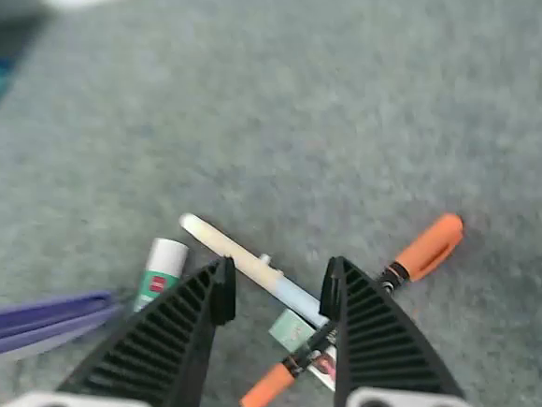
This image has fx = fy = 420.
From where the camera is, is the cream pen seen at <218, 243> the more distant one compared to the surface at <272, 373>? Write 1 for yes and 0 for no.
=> 1
